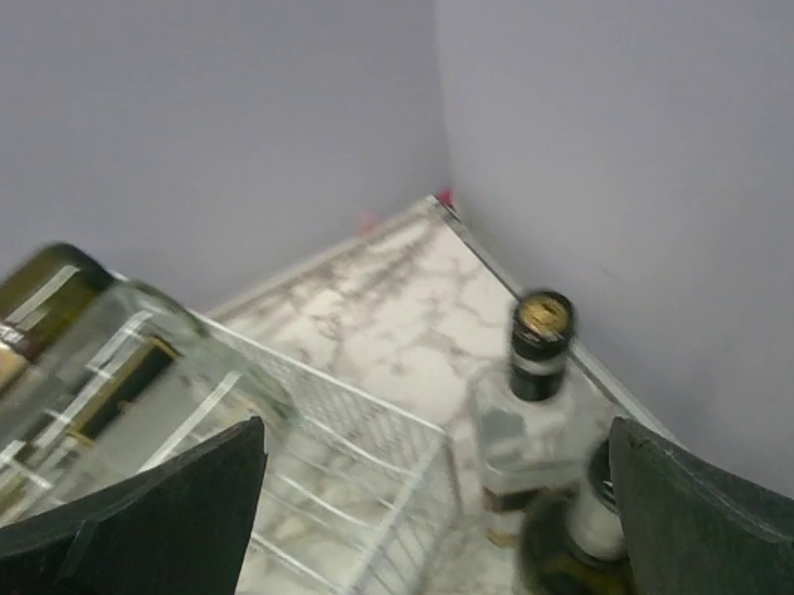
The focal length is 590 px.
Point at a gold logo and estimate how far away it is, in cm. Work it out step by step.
Pixel: (545, 313)
Edges: (521, 316), (567, 316)
Apparent span = 567 - 521 = 46 px
Real span ≈ 1.9 cm
Depth = focal length · real span / apparent span = 590 · 1.9 / 46 = 24.4 cm
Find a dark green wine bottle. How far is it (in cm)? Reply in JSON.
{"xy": [27, 310], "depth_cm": 40.4}
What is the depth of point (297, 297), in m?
0.628
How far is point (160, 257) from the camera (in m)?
0.553
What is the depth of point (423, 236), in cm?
66.6
